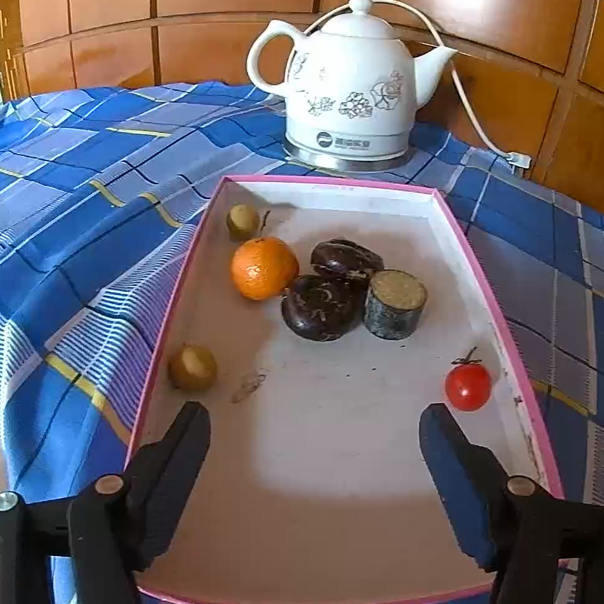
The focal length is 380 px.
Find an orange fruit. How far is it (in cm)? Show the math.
Location: (262, 267)
Edges: (238, 290), (285, 243)
Size in the image = sqrt((285 - 238)**2 + (290 - 243)**2) = 66 px
Physical size ~ 4.0 cm
Distance from the camera = focal length * physical size / size in the image = 380 * 4.0 / 66 = 23.0 cm
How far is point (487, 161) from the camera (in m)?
0.466
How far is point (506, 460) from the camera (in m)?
0.169
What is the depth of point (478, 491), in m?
0.070
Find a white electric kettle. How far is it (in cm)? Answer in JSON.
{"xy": [352, 90], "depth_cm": 33.3}
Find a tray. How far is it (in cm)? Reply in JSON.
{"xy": [314, 508], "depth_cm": 15.3}
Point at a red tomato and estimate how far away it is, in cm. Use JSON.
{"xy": [466, 384], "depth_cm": 18.1}
